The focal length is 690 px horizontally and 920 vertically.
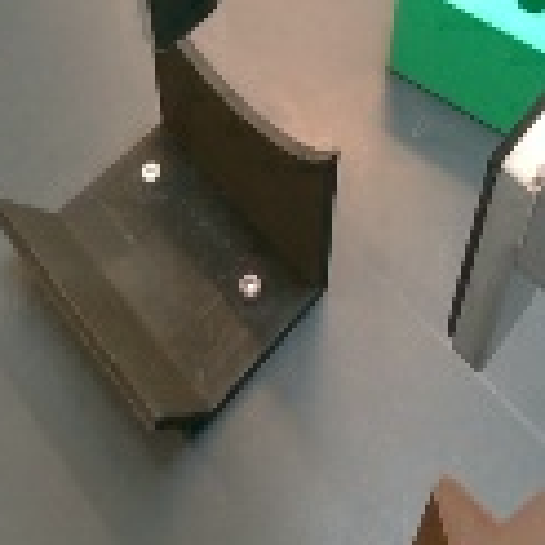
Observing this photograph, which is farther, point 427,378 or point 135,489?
point 427,378

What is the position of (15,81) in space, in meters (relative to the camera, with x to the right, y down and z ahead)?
(-0.151, -0.084, 0.409)

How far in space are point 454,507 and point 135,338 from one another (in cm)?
16.6

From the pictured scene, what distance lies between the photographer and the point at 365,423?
12.29 inches

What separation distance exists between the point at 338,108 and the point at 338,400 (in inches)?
5.61

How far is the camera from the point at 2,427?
1.020 ft

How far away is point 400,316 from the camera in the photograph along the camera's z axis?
337 millimetres

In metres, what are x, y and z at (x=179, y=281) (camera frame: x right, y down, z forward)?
(-0.045, 0.003, 0.338)

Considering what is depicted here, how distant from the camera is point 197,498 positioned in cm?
29.6

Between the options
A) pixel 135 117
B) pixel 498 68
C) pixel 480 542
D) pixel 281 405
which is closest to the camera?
pixel 480 542

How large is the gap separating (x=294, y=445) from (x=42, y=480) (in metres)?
0.110

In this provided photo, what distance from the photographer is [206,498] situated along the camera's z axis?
0.971ft

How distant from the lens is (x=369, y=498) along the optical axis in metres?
0.296

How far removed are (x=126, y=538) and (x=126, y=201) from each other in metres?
0.132

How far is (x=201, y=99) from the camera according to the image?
0.338m

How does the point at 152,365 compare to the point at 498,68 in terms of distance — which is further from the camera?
the point at 498,68

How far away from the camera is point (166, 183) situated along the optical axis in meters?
0.364
